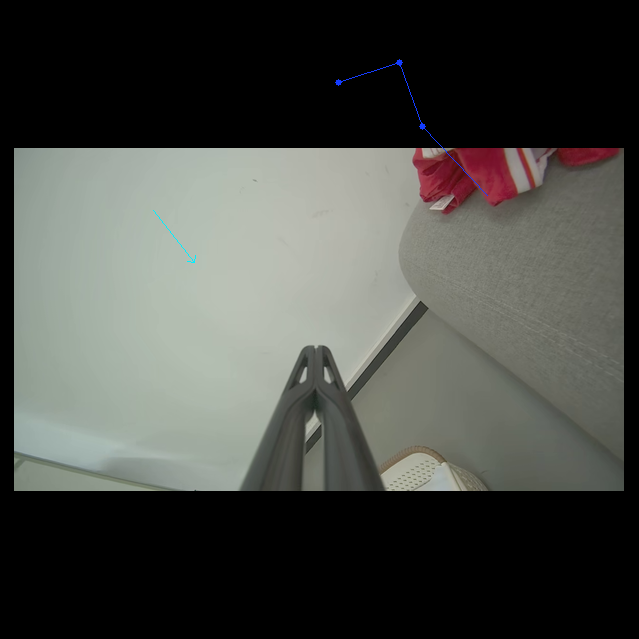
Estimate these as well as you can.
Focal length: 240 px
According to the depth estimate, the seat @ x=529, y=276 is 171 millimetres from the camera.
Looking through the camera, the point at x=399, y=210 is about 571 millimetres away.
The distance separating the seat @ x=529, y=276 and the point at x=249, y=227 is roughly 545 millimetres.
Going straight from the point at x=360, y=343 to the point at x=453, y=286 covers 507 millimetres.
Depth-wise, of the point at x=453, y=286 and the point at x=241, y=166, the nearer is the point at x=453, y=286.
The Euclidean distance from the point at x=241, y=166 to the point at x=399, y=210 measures 380 millimetres.
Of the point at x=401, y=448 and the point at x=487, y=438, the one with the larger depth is the point at x=401, y=448.
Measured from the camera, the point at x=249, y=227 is 552 millimetres away.
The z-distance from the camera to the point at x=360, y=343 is 757 millimetres.
